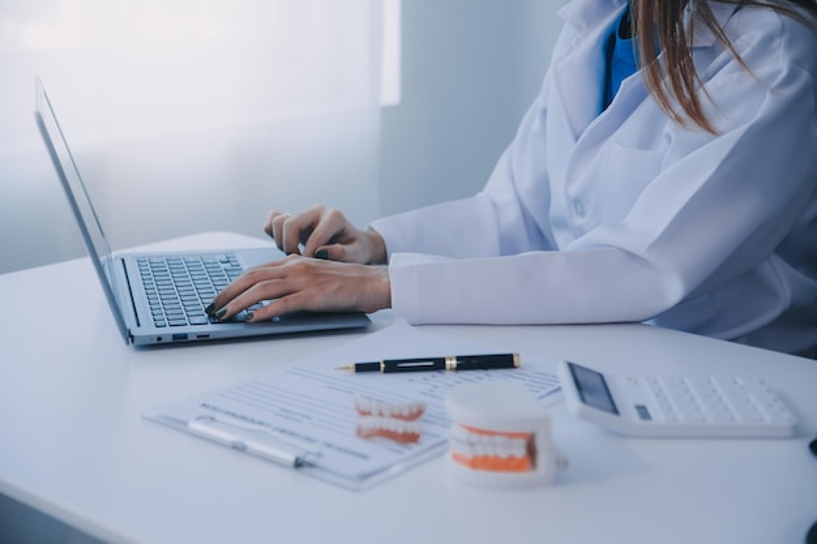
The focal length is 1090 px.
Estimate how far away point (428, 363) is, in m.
0.983
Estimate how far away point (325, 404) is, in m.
0.890
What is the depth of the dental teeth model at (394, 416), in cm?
83.6
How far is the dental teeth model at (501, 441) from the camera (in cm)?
76.5
